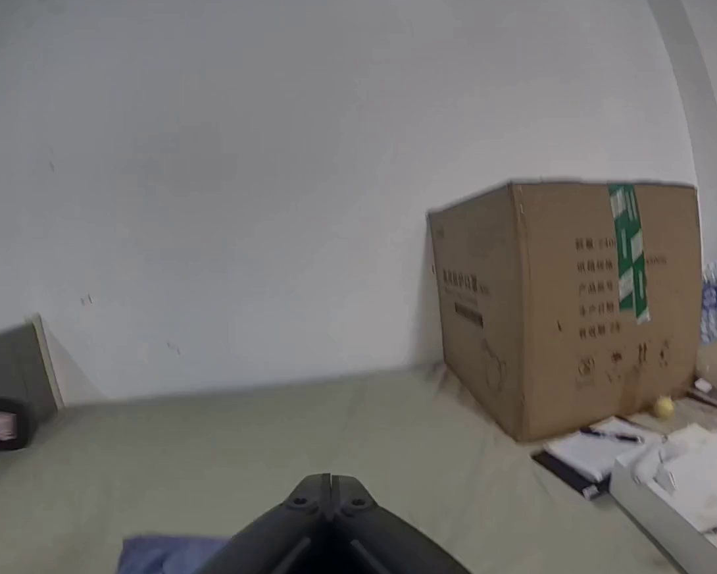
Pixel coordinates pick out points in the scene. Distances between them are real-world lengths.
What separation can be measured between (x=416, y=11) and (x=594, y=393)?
4.398 ft

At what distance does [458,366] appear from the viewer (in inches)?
42.46

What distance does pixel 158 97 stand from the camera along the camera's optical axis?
109.4 centimetres

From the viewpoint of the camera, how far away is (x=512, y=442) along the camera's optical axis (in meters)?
0.67

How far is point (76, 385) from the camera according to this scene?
1.16 metres

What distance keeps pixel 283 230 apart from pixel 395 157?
43.9 centimetres

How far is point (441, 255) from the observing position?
3.716 feet

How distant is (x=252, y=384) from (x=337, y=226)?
60.3cm

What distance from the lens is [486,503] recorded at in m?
0.50

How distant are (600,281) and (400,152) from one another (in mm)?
778

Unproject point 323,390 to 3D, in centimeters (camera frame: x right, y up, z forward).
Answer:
(-10.3, -31.3, 110.4)

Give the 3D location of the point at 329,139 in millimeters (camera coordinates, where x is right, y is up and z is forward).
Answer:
(-89, 486, 1170)

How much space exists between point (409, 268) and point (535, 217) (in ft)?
2.10

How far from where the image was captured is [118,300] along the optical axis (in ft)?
3.77

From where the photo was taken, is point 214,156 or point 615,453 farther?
point 214,156

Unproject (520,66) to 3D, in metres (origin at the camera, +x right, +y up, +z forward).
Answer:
(0.626, 0.845, 1.202)

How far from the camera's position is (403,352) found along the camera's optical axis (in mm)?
1255

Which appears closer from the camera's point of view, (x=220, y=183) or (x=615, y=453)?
(x=615, y=453)

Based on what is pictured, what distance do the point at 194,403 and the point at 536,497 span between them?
3.316ft

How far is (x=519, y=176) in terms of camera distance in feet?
4.07

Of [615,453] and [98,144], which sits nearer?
[615,453]
